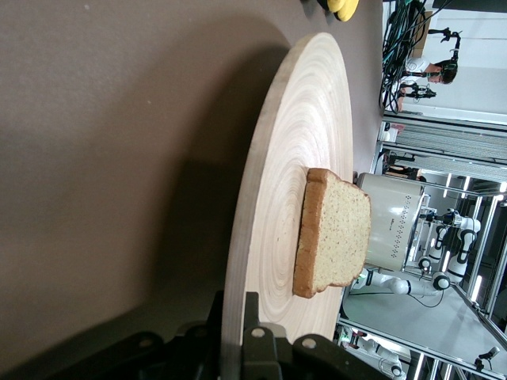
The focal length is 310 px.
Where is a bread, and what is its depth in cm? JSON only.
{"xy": [335, 229], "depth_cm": 27.8}
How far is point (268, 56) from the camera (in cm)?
19.0
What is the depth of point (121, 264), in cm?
11.6
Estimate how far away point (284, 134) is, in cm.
18.7
